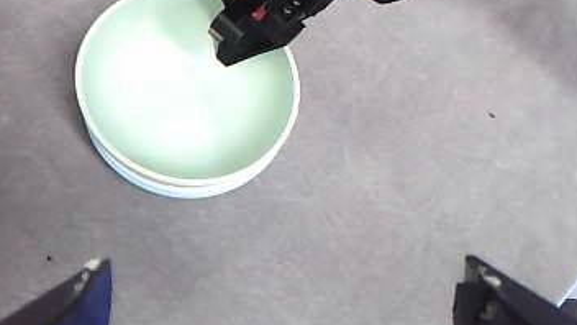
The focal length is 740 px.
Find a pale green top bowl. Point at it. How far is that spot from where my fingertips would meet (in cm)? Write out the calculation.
Where the fingertips would meet: at (285, 284), depth ≈ 13.3 cm
Pale green top bowl: at (187, 120), depth ≈ 53.9 cm
Forward = object depth - fingertip depth = 53.9 - 13.3 = 40.6 cm
Right of the fingertips ≈ -7.1 cm
Down from the fingertips ≈ -3.7 cm
Distance = sqrt(forward^2 + right^2 + down^2) = sqrt(40.6^2 + (-7.1)^2 + (-3.7)^2) = 41.4 cm
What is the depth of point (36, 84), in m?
0.542
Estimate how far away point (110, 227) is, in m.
0.502
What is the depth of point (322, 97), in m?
0.579
